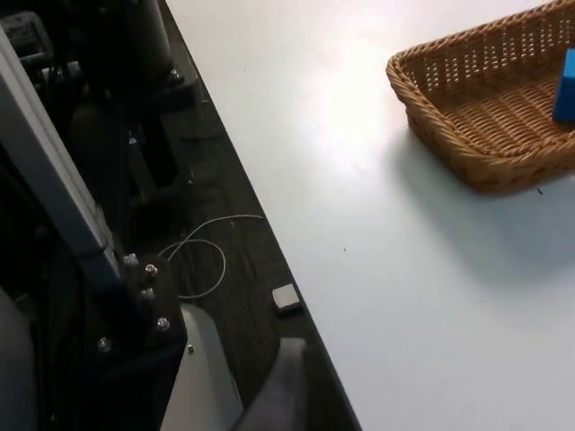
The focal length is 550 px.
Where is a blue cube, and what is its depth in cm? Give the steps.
Location: (566, 85)
Endpoints: (563, 62), (563, 121)
Span in pixels = 121 - 62 = 59 px
Real span ≈ 6.0 cm
Distance from the camera = focal length * real span / span in pixels = 550 * 6.0 / 59 = 55.9 cm
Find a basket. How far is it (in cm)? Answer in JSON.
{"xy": [490, 100], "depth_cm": 60.9}
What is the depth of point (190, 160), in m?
1.69
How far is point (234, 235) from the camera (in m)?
1.48
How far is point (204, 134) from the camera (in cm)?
176.6
